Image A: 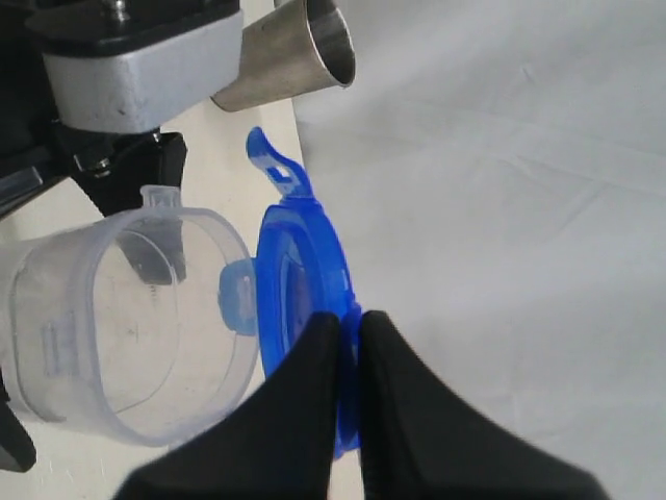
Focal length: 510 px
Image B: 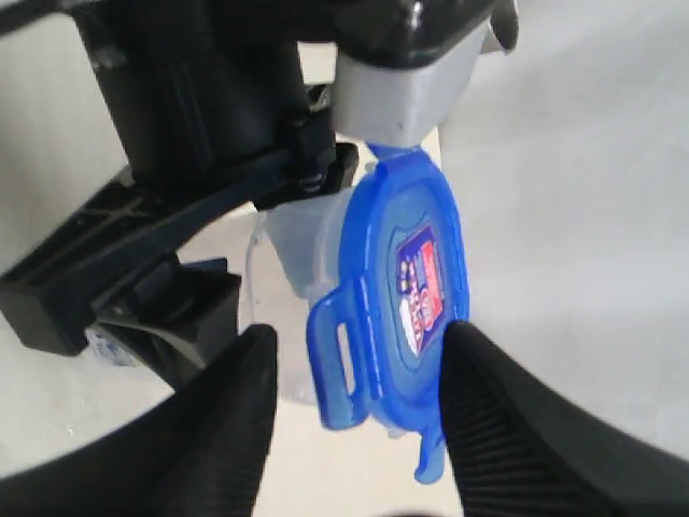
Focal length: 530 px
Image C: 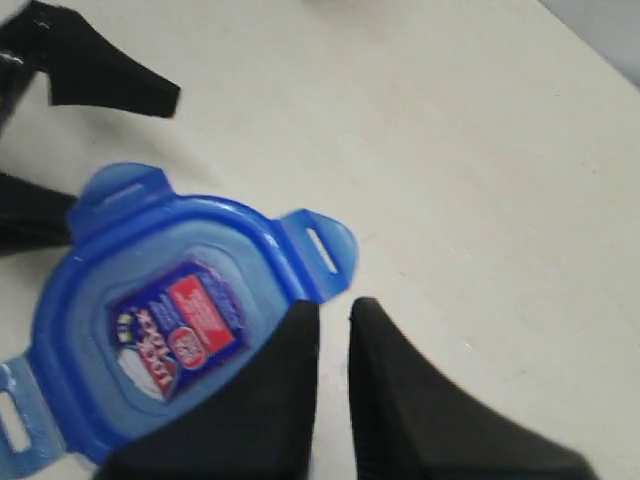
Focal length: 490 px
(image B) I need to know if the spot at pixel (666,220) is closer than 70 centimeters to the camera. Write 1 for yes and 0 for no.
1
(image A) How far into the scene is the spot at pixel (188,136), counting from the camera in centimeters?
46.2
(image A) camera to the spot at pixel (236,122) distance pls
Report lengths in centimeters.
52.9
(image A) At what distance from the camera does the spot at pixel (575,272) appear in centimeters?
50.1
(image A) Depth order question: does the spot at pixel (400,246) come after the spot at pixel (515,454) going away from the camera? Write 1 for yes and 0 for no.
1
